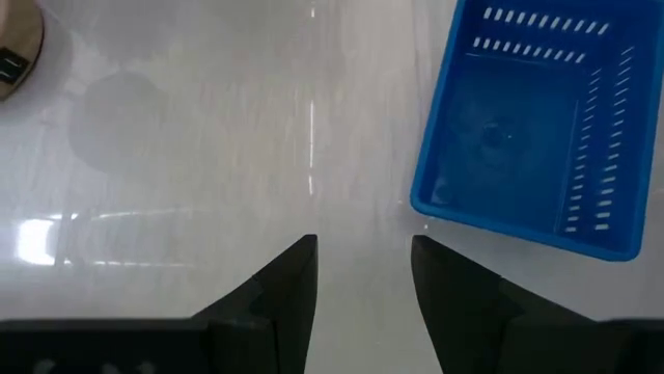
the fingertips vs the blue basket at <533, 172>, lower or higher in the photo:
Lower.
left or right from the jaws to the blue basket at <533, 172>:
Right.
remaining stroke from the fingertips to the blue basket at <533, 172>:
16 cm.
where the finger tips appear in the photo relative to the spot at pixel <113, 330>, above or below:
Above.
